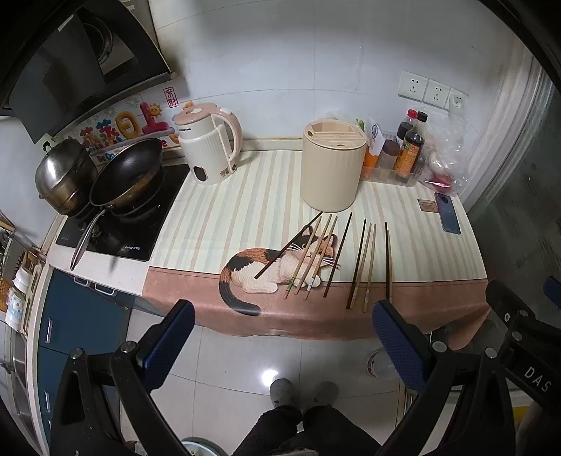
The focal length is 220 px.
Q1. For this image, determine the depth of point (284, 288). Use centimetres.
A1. Depth: 45.2 cm.

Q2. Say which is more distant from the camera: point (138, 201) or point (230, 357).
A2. Point (230, 357) is further.

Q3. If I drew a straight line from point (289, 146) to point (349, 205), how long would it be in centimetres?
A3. It's about 31.1 cm.

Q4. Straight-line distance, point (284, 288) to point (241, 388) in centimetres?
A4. The distance is about 86.0 cm.

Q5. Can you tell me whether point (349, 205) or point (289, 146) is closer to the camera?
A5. Point (349, 205), it seems.

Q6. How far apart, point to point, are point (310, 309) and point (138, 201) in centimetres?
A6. I get 55.7 cm.

